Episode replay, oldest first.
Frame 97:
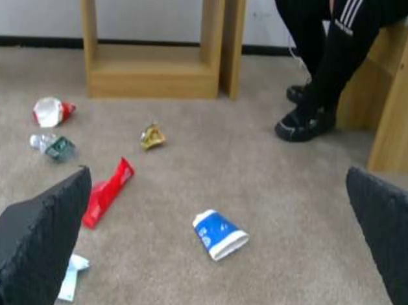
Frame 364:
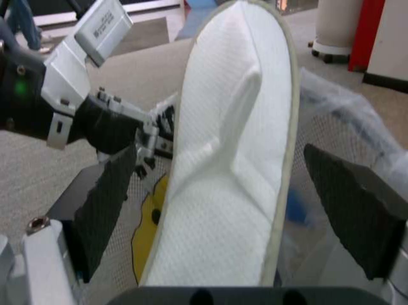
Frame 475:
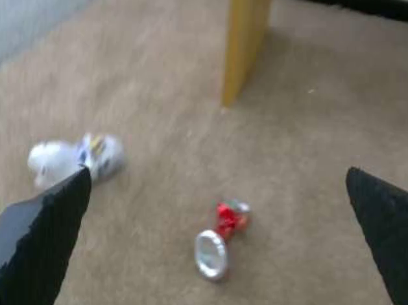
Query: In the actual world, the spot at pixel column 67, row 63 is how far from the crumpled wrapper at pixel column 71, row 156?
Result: about 357 millimeters
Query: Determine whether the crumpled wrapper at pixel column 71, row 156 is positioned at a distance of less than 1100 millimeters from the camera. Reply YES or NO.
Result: YES
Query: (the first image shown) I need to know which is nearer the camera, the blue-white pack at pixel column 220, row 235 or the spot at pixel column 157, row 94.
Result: the blue-white pack at pixel column 220, row 235
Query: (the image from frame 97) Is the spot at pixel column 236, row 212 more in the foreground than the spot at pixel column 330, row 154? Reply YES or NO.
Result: YES
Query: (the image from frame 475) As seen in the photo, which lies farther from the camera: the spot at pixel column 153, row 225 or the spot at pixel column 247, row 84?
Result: the spot at pixel column 247, row 84
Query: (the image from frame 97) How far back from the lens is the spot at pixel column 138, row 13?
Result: about 1871 millimeters
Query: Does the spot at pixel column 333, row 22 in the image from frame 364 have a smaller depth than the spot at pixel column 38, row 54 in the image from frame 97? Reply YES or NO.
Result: YES
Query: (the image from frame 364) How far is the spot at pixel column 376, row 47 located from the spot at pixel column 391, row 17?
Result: about 119 millimeters
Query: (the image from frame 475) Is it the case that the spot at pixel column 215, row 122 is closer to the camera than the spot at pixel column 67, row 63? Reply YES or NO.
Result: YES
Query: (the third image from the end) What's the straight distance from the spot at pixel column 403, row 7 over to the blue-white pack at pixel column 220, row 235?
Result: about 748 millimeters
